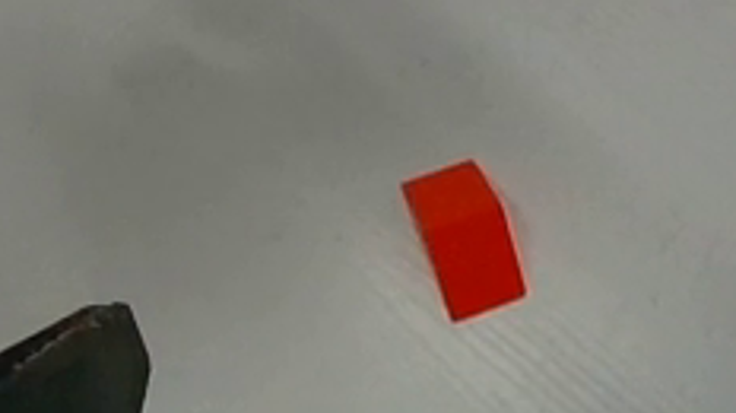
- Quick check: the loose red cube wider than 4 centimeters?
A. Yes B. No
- B
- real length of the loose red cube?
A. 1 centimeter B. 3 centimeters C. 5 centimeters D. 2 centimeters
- C
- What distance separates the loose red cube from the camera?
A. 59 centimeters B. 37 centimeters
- B
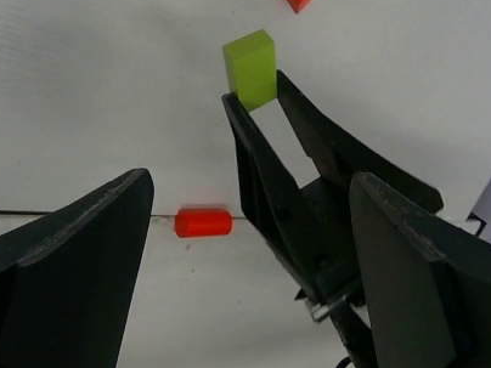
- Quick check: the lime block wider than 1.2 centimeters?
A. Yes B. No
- A
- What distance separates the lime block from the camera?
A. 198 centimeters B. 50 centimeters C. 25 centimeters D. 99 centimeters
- C
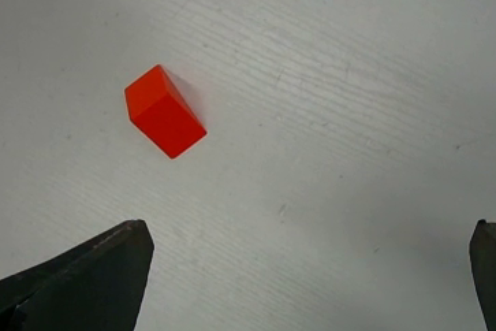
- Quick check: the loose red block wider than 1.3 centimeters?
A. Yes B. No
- A
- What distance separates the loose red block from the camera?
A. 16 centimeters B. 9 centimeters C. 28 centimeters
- C
